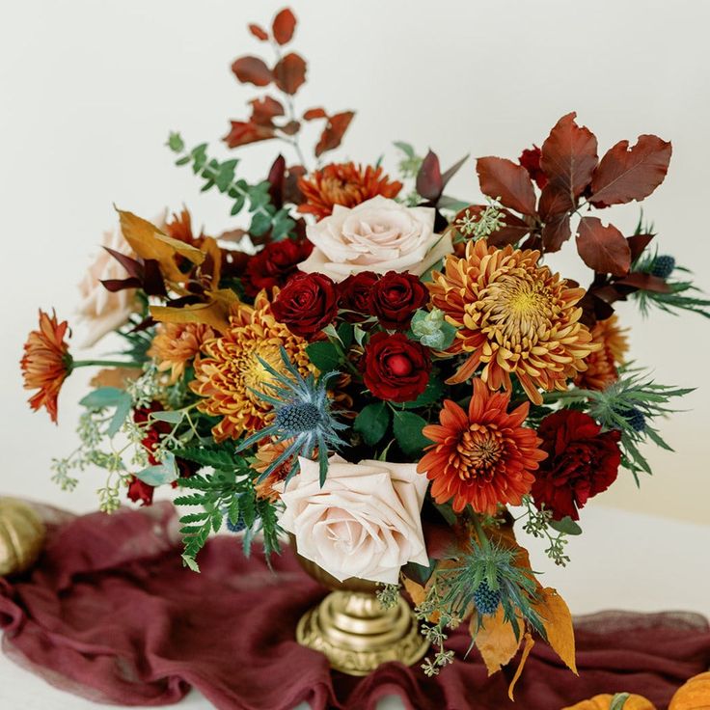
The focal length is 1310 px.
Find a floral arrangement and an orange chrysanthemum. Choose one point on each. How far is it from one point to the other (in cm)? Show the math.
Floral arrangement: at (378, 361), depth: about 74.5 cm
Orange chrysanthemum: at (512, 318), depth: about 74.3 cm
Offset in the image plane: about 8.0 cm
Depth offset = 74.5 - 74.3 = 0.2 cm
Total distance = sqrt(offset in the image plane^2 + depth offset^2) = sqrt(8.0^2 + 0.2^2) = 8.0 cm
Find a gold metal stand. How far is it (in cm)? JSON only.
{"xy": [358, 626], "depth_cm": 94.4}
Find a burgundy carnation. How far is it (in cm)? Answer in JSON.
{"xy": [574, 462], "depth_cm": 76.3}
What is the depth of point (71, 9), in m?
1.276
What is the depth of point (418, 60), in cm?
120.8
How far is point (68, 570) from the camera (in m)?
1.049
